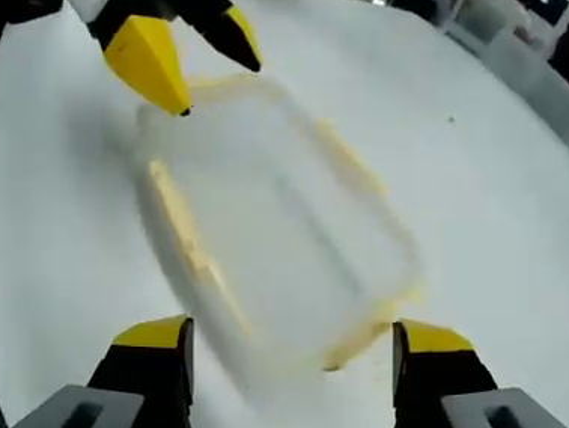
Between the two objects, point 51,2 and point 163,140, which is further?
point 51,2

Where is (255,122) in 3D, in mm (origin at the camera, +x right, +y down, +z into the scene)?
(-28, -85, 289)

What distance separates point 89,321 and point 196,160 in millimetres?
146

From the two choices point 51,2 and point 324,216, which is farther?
point 51,2

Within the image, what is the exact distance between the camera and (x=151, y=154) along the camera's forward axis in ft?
0.764

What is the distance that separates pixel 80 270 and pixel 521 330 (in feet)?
1.201

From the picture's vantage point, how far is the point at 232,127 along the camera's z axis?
0.276 m

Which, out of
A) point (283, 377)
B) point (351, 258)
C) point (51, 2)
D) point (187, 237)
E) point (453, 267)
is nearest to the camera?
point (283, 377)

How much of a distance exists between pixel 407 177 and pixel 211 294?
0.223 meters

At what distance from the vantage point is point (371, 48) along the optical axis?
506 millimetres

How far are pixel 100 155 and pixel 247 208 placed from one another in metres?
0.125

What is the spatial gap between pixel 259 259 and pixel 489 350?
0.207m

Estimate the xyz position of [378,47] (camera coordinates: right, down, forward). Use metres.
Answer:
(0.177, -0.308, 0.521)

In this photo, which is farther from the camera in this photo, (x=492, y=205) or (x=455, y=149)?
(x=455, y=149)

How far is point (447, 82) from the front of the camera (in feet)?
1.749

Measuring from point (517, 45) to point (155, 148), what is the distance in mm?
1095

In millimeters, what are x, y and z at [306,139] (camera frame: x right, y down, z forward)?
(21, -70, 295)

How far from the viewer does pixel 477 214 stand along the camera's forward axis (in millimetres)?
308

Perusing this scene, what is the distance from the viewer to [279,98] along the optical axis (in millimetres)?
323

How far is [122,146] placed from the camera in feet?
0.751

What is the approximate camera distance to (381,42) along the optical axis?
0.548 meters

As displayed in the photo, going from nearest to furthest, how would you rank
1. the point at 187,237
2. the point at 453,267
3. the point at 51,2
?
the point at 187,237
the point at 453,267
the point at 51,2

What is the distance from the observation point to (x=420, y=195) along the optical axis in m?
0.296
